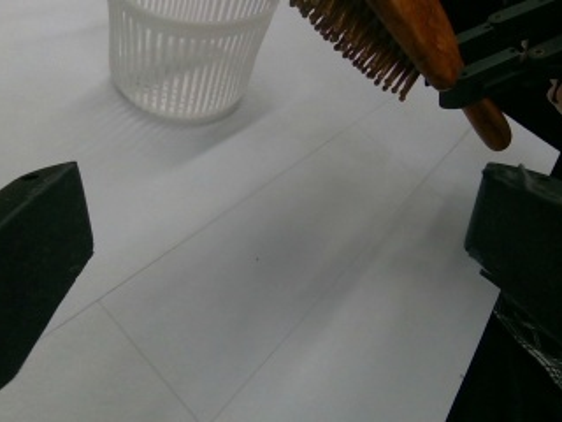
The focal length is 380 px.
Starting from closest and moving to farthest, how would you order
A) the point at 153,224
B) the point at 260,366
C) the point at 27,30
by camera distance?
the point at 260,366 → the point at 153,224 → the point at 27,30

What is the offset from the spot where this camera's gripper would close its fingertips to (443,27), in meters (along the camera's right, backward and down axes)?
(0.077, -0.072, -0.080)

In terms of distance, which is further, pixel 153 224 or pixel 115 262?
pixel 153 224

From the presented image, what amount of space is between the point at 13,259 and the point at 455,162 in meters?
0.45

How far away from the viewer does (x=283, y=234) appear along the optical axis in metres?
0.29

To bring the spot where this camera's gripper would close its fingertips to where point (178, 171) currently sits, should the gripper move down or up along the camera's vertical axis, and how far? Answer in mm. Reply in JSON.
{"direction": "up", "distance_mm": 26}

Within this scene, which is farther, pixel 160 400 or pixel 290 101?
pixel 290 101

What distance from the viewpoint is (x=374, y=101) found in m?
0.45

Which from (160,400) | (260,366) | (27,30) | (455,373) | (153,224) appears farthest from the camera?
(27,30)

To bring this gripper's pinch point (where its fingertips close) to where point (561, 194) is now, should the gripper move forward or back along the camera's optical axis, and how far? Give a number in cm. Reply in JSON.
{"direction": "back", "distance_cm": 3.5}

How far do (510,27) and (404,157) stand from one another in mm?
182

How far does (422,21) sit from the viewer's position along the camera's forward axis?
0.549ft

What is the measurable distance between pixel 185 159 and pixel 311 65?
22.3cm

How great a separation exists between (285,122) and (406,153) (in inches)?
5.41

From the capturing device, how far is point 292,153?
347 millimetres

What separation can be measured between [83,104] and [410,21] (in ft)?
0.81

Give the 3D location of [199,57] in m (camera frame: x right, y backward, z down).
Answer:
(-0.059, -0.269, -0.110)

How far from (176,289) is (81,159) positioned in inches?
4.69

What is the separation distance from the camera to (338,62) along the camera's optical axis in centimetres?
47.2

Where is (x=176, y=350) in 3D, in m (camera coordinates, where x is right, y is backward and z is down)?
(-0.060, -0.215, 0.080)

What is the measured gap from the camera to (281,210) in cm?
30.4

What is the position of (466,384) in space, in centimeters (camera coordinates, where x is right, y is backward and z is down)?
(12.9, -27.4, 12.1)

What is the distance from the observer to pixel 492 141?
10.28 inches

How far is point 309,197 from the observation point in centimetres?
32.4

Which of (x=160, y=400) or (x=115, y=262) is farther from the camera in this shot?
(x=115, y=262)

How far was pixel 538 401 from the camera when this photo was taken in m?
0.29

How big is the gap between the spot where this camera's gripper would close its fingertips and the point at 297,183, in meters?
0.22
